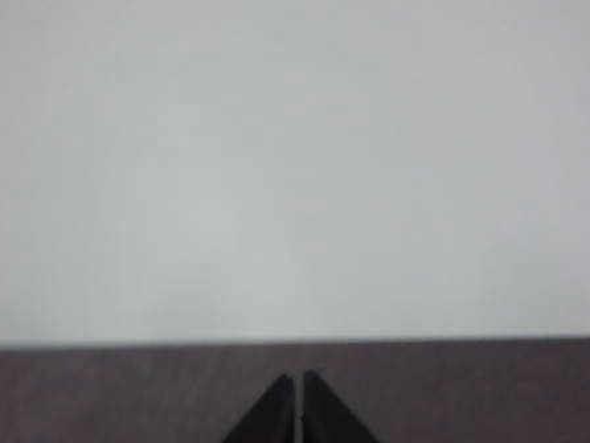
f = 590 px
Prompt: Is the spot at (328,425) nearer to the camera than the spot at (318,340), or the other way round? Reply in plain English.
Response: The closer one is the spot at (328,425).

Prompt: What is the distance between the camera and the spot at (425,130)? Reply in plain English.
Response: Somewhere near 0.688 m.

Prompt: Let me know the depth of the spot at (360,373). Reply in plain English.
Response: Roughly 0.726 m.

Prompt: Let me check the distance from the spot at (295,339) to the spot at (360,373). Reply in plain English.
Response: They're about 0.120 m apart.

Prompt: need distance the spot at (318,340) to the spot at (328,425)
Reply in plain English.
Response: ~0.721 m

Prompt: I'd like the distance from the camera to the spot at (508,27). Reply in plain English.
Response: Somewhere near 0.640 m.

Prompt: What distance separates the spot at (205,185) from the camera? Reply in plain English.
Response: Estimated at 0.755 m.

